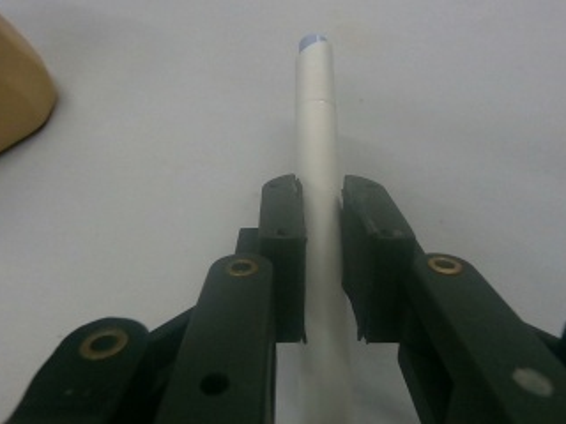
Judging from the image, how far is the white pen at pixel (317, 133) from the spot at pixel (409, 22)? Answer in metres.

0.116 m

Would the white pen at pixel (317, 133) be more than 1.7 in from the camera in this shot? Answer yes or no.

Yes

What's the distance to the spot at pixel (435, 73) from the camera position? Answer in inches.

6.4 in

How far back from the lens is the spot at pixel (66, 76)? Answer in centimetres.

20.5 cm

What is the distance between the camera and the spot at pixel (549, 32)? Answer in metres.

0.162 m

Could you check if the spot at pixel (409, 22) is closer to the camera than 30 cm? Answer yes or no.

Yes

